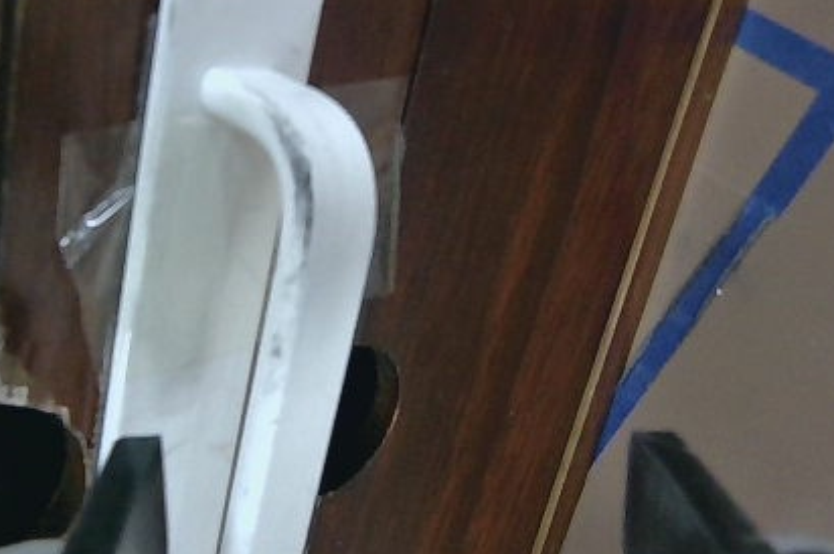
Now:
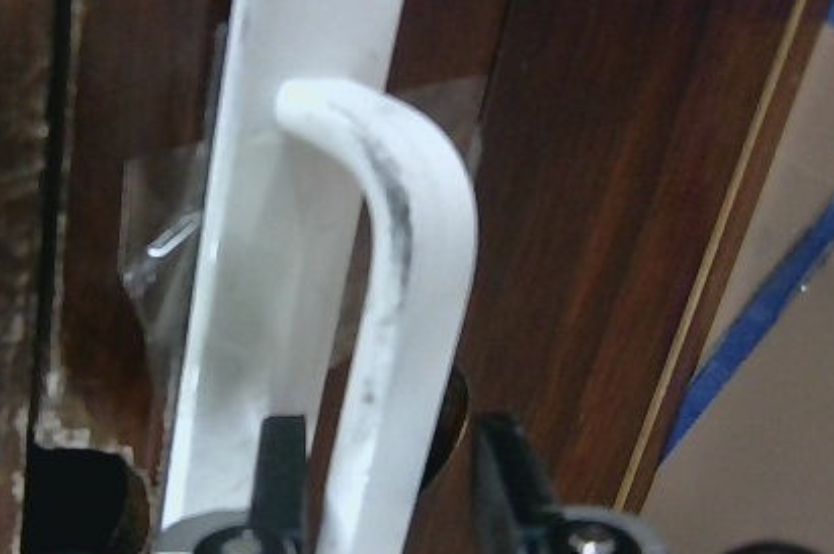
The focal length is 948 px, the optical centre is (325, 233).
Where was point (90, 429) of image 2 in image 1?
[28, 387]
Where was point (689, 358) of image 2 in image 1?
[617, 358]
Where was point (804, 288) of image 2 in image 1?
[720, 291]
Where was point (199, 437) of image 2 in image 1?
[131, 402]
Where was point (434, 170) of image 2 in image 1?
[336, 146]
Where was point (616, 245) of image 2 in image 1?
[539, 246]
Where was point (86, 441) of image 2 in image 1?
[24, 399]
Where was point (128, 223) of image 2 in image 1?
[66, 193]
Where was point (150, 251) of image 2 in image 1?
[86, 220]
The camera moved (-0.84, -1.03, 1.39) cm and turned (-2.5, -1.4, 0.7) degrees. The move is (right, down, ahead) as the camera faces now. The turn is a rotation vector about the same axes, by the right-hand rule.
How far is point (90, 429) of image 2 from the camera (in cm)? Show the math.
Match in image 1: (28, 387)
Lens distortion: small
Corrected for the turn = (28, 387) rotated by (2.5, 1.4, -0.7) degrees = (57, 347)
Shift in y = 347 - 429 = -82 px
Pixels from centre = 347 - 233 = 114 px
Depth = (focal length * move down - pixels from centre * move ahead) / shift = (948 * (-1.03) - 114 * 1.39) / (-82) = (-976.44 - 158.46) / (-82) = -1134.9 / (-82) = 13.8 cm
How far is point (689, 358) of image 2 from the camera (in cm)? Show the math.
Match in image 1: (617, 358)
Lens distortion: small
Corrected for the turn = (617, 358) rotated by (2.5, 1.4, -0.7) degrees = (642, 313)
Shift in x = 642 - 689 = -47 px
Pixels from centre = 642 - 325 = 317 px
Depth = (focal length * move right - pixels from centre * move ahead) / shift = (948 * (-0.84) - 317 * 1.39) / (-47) = (-796.32 - 440.63) / (-47) = -1236.95 / (-47) = 26.3 cm
